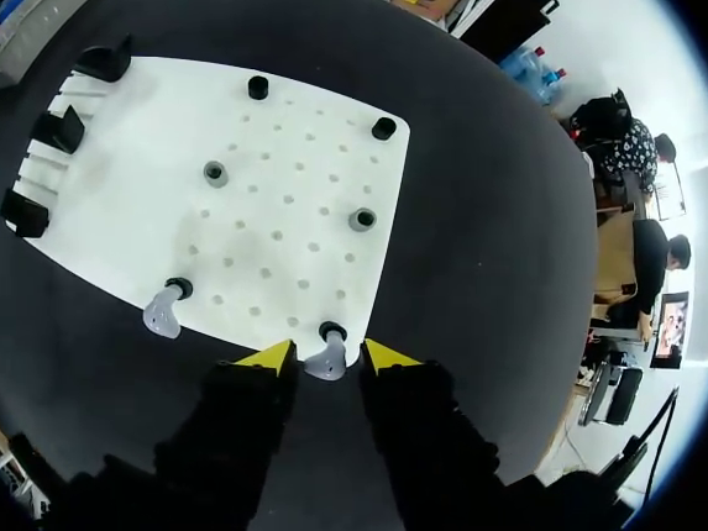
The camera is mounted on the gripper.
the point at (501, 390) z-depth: 185mm
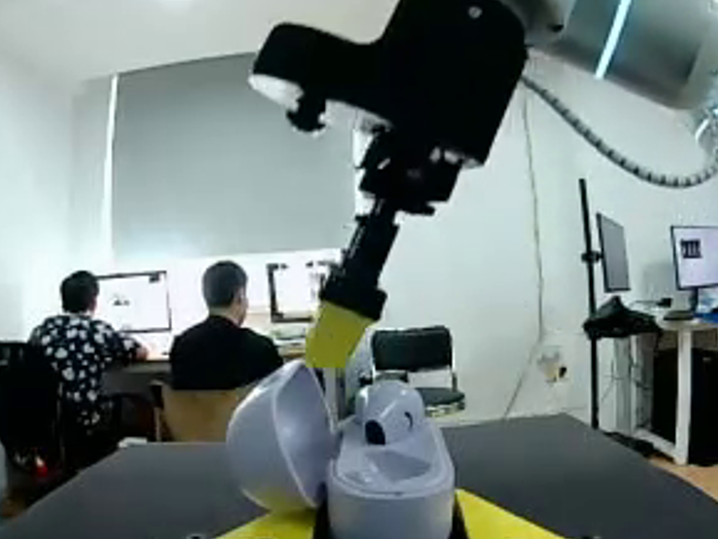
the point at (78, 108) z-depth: 3087mm
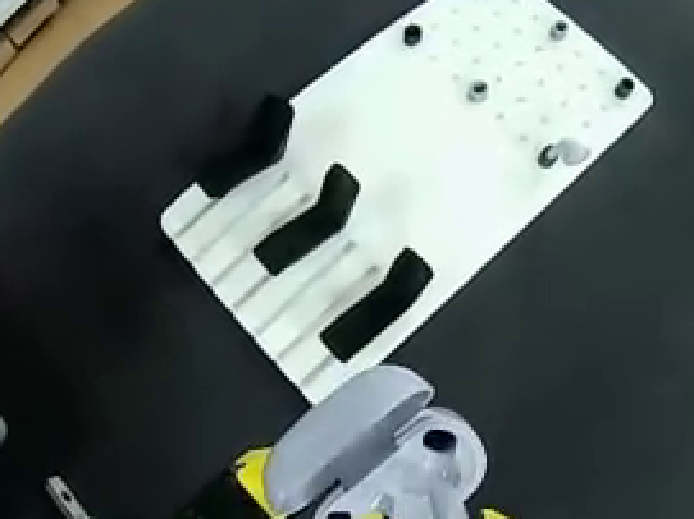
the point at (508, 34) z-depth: 333mm
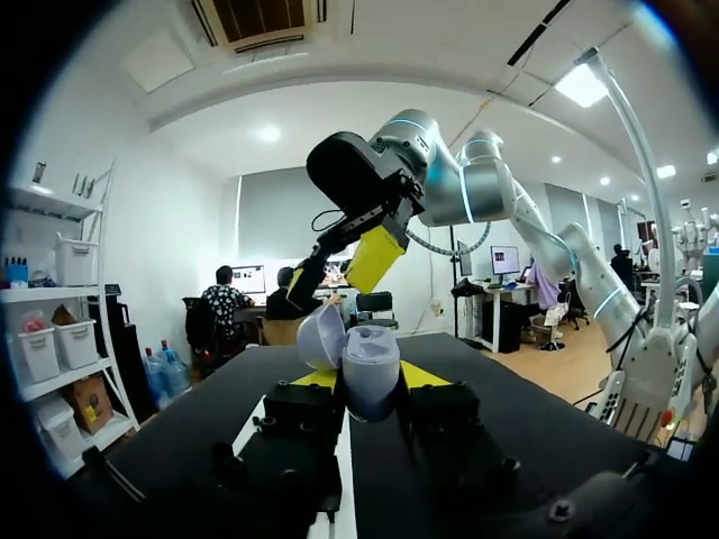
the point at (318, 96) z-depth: 1546mm
